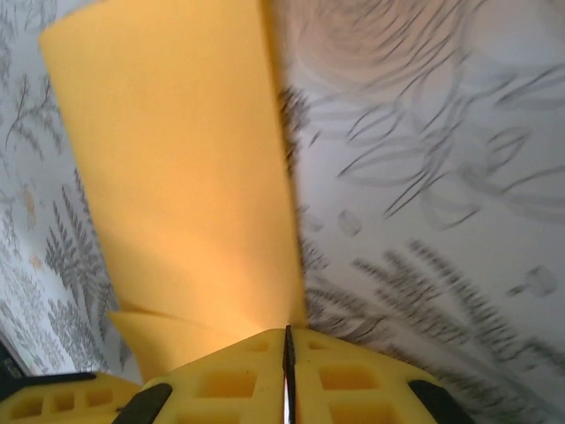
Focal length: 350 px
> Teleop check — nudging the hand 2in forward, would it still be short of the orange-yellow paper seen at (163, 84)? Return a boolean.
false
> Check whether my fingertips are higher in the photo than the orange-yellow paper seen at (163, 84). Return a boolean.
False.
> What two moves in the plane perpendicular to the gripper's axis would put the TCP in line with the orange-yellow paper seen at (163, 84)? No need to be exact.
Move the gripper 3cm left and 6cm up.
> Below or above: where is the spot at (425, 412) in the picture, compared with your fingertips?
The spot at (425, 412) appears below the fingertips in the picture.
